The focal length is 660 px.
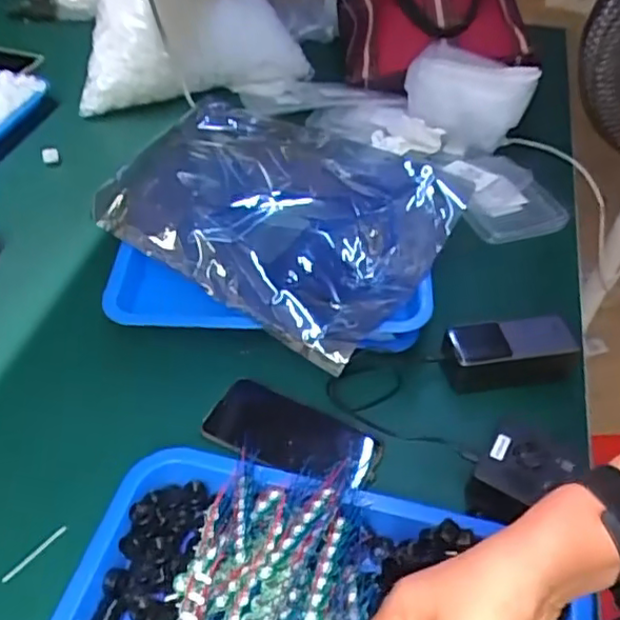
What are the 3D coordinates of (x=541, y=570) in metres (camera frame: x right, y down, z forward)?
(0.123, 0.138, 0.349)

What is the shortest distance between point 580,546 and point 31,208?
0.743m

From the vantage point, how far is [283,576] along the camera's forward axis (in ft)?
1.574

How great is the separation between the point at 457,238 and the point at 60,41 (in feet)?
2.347

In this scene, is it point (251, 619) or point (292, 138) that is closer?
point (251, 619)

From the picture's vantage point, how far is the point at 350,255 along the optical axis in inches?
27.83

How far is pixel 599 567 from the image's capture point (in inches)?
14.00

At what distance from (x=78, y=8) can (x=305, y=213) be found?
0.600 m

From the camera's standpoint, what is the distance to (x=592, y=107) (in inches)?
30.95

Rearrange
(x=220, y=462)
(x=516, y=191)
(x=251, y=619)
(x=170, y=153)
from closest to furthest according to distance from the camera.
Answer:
(x=251, y=619)
(x=220, y=462)
(x=170, y=153)
(x=516, y=191)

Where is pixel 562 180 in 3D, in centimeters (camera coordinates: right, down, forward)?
(39.2, -20.1, 102.3)

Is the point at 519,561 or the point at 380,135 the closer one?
the point at 519,561

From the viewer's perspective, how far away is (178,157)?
753 millimetres

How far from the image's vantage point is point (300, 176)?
29.00 inches

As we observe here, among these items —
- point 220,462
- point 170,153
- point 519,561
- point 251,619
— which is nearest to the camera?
point 519,561

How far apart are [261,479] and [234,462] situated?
0.091ft

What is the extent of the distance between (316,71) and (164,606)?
98.7cm

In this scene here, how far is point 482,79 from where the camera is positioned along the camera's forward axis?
0.843 m

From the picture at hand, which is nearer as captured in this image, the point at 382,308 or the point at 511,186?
the point at 382,308

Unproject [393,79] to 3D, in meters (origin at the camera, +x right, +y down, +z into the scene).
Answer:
(0.123, -0.340, 0.972)

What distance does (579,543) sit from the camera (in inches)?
13.85

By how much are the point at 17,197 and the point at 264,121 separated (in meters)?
0.332

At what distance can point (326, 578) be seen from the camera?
1.536ft
